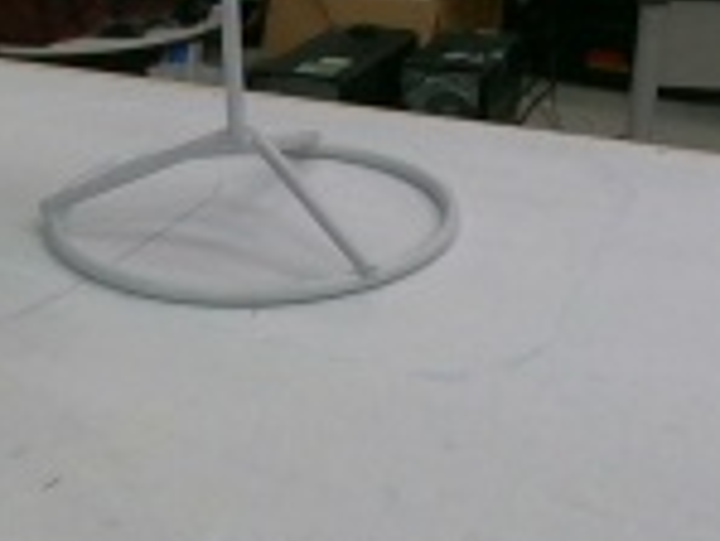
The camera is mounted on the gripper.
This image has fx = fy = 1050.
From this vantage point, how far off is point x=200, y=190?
The depth is 37.0 centimeters.

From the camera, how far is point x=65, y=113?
45.6 centimeters or so.

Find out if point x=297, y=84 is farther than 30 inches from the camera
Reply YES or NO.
YES.

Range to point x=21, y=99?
That's 47.7 centimeters.

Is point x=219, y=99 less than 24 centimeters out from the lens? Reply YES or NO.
NO.

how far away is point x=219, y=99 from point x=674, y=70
Close to 148.7 centimeters.

